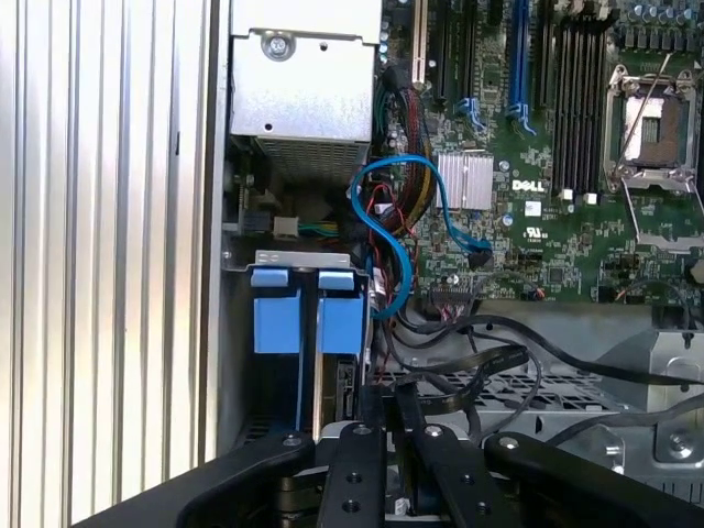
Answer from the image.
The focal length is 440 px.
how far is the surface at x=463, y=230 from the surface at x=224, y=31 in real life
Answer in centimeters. Roughly 22.6 cm in a straight line.
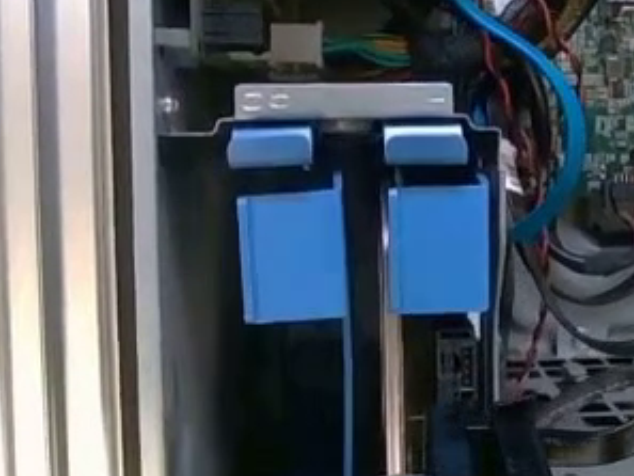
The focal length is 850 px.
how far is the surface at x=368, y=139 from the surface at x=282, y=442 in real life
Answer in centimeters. Roughly 15.9 cm in a straight line.
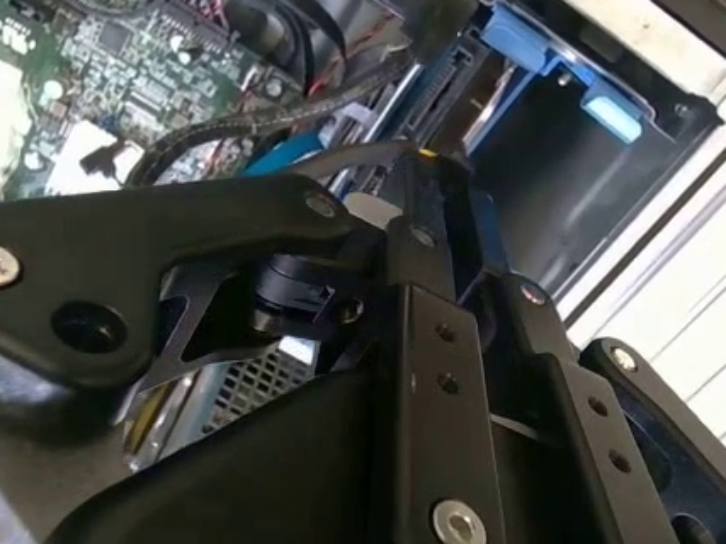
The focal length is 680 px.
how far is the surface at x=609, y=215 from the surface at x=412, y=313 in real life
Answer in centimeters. Roughly 11.5 cm in a straight line.
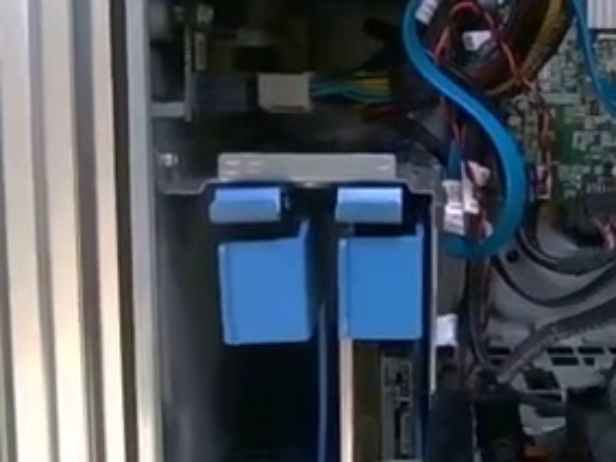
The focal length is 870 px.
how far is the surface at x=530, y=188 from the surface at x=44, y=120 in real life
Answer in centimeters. Roughly 20.3 cm in a straight line.
